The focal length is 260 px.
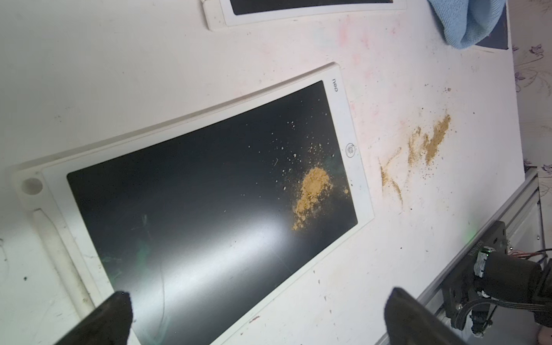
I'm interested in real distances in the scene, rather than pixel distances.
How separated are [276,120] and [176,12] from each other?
0.338 ft

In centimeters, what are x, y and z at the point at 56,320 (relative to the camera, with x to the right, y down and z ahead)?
(-12.4, 7.8, 14.3)

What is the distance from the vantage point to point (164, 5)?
0.161 meters

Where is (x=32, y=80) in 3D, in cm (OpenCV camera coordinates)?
(-13.1, -4.6, 12.7)

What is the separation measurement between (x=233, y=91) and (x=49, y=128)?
115 mm

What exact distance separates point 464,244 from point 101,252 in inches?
18.82

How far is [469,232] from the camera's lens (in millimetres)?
429

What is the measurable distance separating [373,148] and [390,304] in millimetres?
214

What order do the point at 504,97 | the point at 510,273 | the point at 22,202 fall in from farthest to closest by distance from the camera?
the point at 504,97, the point at 510,273, the point at 22,202

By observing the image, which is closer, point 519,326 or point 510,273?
point 510,273

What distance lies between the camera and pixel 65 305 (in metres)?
0.145

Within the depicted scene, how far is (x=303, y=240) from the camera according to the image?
0.240 metres

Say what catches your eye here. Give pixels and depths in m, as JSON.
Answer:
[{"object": "white pen", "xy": [58, 248], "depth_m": 0.140}, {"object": "drawing tablet", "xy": [206, 228], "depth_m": 0.188}]

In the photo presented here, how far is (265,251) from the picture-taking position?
21.8cm

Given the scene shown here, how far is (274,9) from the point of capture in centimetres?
20.6

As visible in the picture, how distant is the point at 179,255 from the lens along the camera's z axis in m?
0.178

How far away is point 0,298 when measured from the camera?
0.422 feet

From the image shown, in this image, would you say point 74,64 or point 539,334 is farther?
point 539,334
